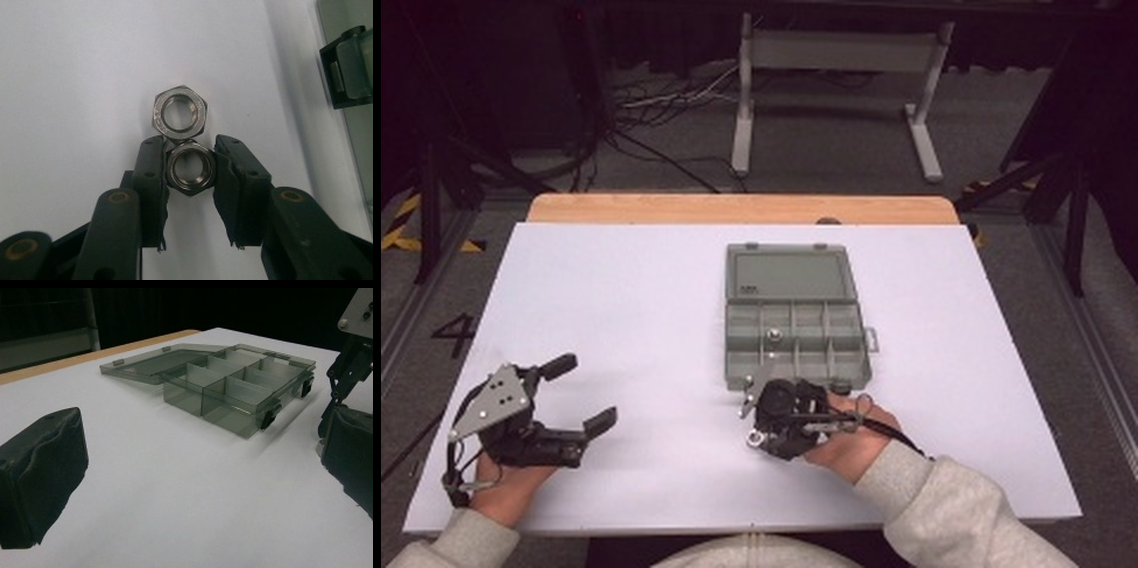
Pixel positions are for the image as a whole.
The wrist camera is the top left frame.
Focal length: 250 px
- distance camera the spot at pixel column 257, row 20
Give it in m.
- Its depth is about 0.116 meters.
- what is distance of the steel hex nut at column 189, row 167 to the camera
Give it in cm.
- Its depth is about 11.1 centimeters.
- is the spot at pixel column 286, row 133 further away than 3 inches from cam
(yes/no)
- yes
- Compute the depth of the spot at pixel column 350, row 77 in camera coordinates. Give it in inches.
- Depth: 3.8 inches.
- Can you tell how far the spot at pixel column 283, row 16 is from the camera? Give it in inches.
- The camera is 4.6 inches from the spot at pixel column 283, row 16.
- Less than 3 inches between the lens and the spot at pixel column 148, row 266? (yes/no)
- no
